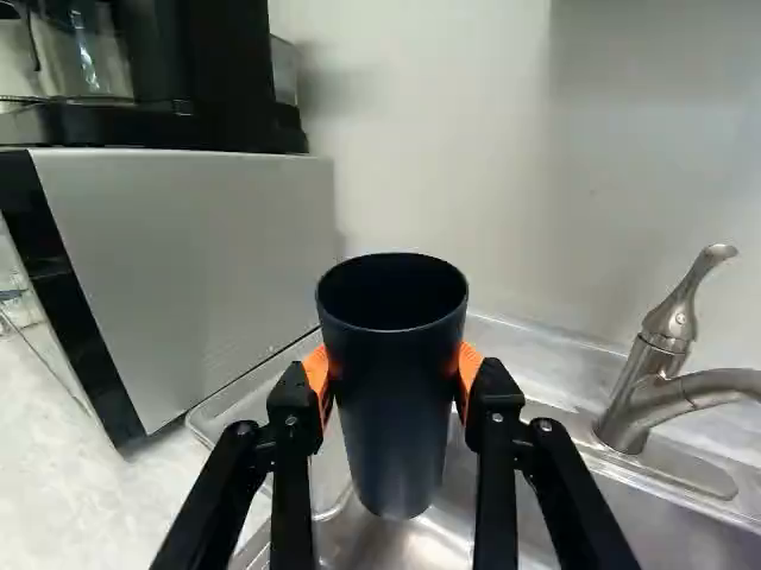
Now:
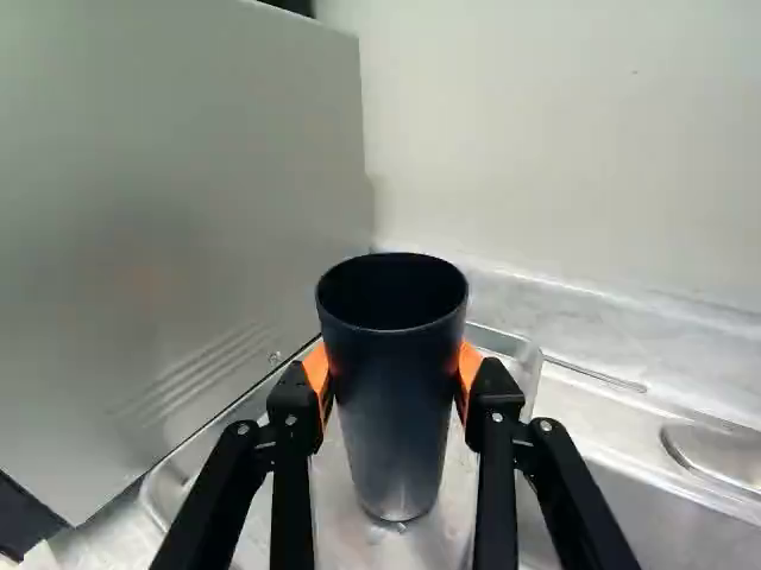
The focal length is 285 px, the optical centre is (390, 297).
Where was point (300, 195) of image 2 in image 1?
[292, 250]
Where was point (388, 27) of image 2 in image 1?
[353, 146]
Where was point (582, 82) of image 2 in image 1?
[460, 192]
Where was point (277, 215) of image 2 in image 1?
[278, 262]
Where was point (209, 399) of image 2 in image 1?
[229, 370]
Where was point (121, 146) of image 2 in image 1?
[208, 232]
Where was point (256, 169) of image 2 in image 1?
[268, 238]
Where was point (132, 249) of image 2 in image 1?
[205, 281]
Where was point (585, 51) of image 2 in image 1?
[460, 176]
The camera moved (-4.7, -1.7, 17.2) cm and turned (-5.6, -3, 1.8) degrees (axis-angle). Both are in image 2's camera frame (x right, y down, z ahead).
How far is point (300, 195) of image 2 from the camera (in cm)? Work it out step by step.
In image 1: (292, 250)
Lens distortion: small
With the camera's turn undone = (292, 250) rotated by (5.6, 3, -1.8) degrees = (305, 225)
Shift in y = 225 − 195 = 30 px
Pixels from centre = 225 − 297 = -72 px
Depth = (focal length × move down − pixels from centre × move ahead) ÷ shift = (285 × (-1.7) − (-72) × 17.2) ÷ 30 = (-484.5 − (-1238.4)) ÷ 30 = 753.9 ÷ 30 = 25.1 cm
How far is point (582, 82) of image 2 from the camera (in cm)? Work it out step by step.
In image 1: (460, 192)
Lens distortion: small
With the camera's turn undone = (460, 192) rotated by (5.6, 3, -1.8) degrees = (475, 155)
Shift in x = 475 − 582 = -107 px
Pixels from centre = 475 − 390 = 85 px
Depth = (focal length × move right − pixels from centre × move ahead) ÷ shift = (285 × (-4.7) − 85 × 17.2) ÷ (-107) = (-1339.5 − 1462) ÷ (-107) = -2801.5 ÷ (-107) = 26.2 cm
